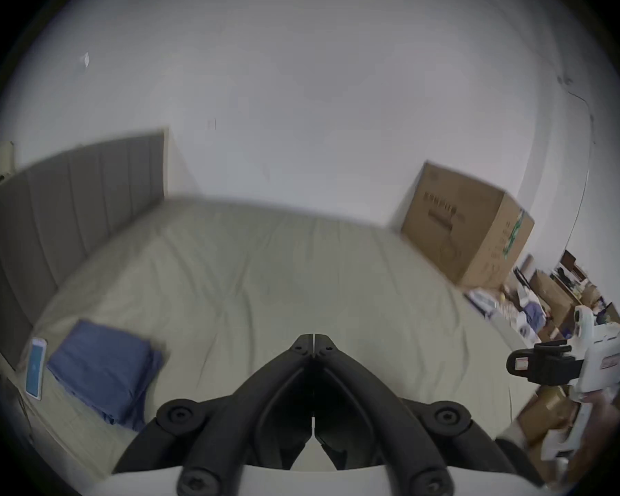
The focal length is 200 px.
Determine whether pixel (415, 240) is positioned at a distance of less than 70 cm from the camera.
No.
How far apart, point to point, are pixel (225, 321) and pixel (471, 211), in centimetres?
103.9 cm.
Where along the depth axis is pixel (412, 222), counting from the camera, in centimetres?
114.5 cm.
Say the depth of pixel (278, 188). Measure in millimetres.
1036 mm.
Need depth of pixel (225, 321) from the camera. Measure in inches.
14.7 in.
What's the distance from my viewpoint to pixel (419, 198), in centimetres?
108.3 cm.
